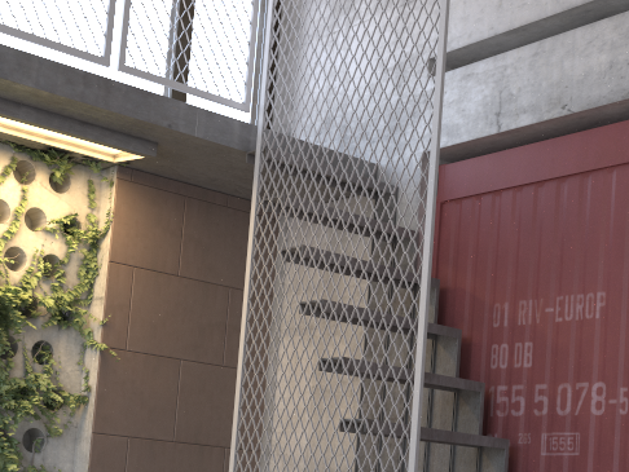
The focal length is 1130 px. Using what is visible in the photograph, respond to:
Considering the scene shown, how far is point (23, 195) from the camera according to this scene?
648cm

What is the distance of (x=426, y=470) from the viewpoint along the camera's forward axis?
6.10 meters

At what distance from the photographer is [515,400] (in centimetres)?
590

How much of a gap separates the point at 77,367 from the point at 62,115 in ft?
5.03

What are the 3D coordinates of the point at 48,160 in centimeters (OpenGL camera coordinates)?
(-152, 43, -649)

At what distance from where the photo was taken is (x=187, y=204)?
6.99 m

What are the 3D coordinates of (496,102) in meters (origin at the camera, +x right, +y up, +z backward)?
(0.96, 0.70, -6.30)

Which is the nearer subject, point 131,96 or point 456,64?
point 131,96

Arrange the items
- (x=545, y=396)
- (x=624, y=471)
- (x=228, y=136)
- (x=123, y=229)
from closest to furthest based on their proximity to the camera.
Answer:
(x=624, y=471)
(x=545, y=396)
(x=228, y=136)
(x=123, y=229)

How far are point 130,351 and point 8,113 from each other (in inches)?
64.0

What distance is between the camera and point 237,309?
713 cm

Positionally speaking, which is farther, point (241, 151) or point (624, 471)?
point (241, 151)

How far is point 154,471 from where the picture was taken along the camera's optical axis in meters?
6.58

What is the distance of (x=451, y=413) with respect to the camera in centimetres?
607

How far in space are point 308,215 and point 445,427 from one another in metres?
1.37

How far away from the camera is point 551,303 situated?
5864mm

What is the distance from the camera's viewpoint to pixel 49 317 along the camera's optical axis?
6481 mm

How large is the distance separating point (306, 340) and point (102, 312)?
52.7 inches

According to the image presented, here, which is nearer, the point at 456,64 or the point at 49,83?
the point at 49,83

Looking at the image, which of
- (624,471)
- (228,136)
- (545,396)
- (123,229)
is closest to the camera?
(624,471)

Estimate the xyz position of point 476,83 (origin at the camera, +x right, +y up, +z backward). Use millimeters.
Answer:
(880, 820, -6448)

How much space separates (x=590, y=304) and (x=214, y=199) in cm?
252

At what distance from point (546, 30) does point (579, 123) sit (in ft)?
1.99
